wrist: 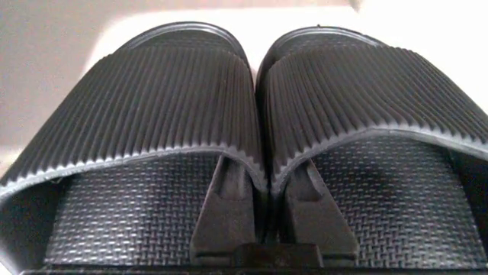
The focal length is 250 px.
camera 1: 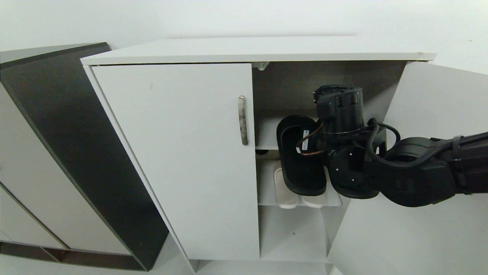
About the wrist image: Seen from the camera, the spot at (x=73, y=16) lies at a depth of 254 mm.
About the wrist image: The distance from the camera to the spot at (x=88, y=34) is 260 mm.
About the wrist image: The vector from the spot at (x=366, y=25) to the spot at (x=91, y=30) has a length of 311 mm.
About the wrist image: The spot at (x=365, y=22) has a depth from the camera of 297 mm.
